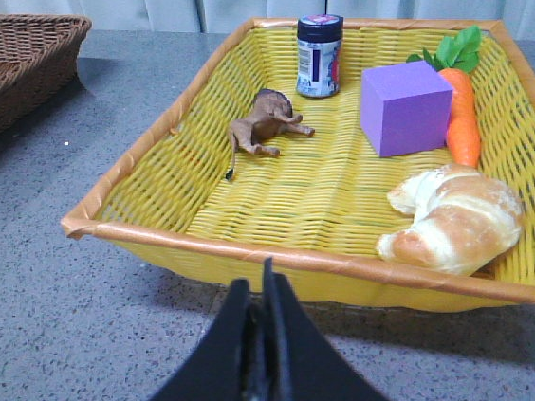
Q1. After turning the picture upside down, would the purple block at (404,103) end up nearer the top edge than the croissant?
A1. no

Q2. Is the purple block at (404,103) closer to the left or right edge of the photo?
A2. right

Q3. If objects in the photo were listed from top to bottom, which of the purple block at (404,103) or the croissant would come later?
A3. the croissant

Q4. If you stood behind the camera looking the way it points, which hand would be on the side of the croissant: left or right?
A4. right

